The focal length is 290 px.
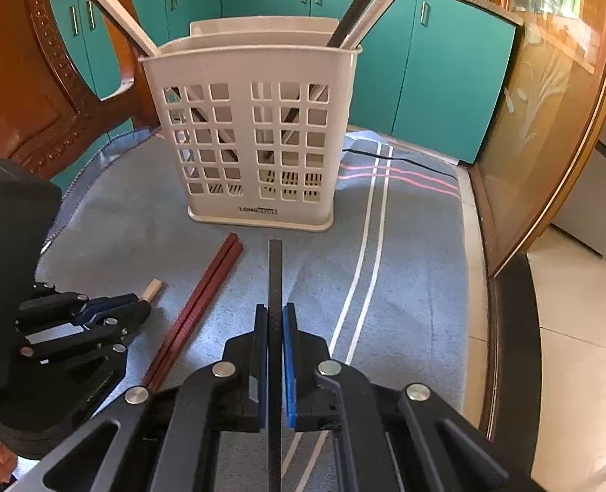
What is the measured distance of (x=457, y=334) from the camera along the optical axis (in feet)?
0.573

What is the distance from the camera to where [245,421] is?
66 mm

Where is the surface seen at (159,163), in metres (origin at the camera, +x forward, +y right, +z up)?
(0.286, -0.161, 0.094)

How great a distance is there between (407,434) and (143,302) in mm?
182

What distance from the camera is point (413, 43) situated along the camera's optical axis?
0.866m

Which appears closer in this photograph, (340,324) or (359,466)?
(359,466)

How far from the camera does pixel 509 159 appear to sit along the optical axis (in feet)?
2.663

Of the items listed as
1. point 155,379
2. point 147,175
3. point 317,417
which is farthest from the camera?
point 147,175

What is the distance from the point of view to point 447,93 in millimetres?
966

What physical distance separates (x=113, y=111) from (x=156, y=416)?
33.1cm

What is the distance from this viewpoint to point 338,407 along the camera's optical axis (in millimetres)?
69

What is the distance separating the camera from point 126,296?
0.566 ft

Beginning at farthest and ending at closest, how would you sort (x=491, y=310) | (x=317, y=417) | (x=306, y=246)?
1. (x=491, y=310)
2. (x=306, y=246)
3. (x=317, y=417)

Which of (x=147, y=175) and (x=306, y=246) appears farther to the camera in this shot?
(x=147, y=175)

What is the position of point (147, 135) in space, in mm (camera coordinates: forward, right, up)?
(317, -202, 146)

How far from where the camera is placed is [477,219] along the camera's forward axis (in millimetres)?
978

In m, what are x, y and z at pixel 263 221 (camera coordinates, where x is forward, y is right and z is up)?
(0.247, -0.034, 0.021)

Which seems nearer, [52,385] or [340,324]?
[52,385]

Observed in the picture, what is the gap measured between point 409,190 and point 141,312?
0.256 m

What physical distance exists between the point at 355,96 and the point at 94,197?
46.27 inches

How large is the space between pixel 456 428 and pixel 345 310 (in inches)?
5.61

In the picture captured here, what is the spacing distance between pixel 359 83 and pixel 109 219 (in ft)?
3.835

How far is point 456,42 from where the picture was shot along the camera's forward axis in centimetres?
78.7
